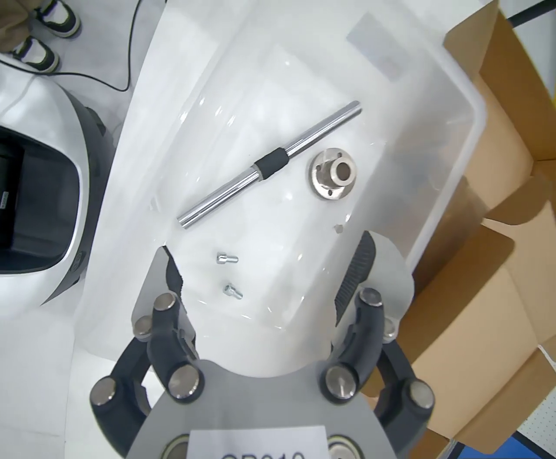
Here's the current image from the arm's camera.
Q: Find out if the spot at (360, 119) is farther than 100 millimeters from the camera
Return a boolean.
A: True
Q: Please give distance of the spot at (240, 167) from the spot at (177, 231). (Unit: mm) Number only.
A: 90
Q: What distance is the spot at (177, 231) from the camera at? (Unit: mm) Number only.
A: 207
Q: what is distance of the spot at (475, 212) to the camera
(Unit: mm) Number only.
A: 214
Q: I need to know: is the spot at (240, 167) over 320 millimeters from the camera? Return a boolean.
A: False
